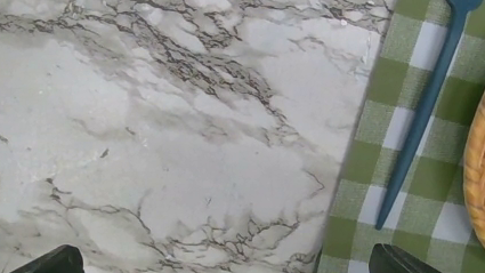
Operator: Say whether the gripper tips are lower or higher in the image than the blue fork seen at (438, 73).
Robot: Lower
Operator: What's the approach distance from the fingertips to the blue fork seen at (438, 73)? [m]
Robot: 0.142 meters
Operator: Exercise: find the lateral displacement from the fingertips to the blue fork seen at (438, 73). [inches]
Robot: Right: 4.4 inches
